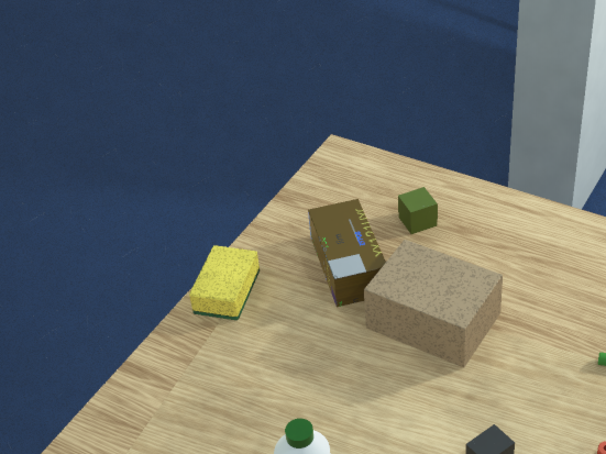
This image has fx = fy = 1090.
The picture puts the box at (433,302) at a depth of 4.4 feet.
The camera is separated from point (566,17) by 6.9 feet.
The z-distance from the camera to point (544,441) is 4.2 feet.
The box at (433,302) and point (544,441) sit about 0.7 feet from each other.
